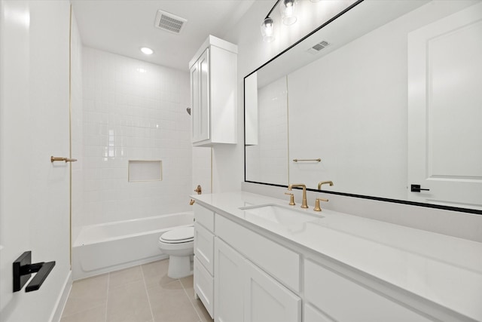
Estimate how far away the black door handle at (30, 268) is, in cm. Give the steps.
Opposite edges: (12, 264), (55, 264)
True size ≈ 10.3 cm
Apparent size = 55 − 12 = 43 px
Focal length ≈ 210 px
Depth = focal length × true size / apparent size = 210 × 10.3 / 43 = 50.3 cm
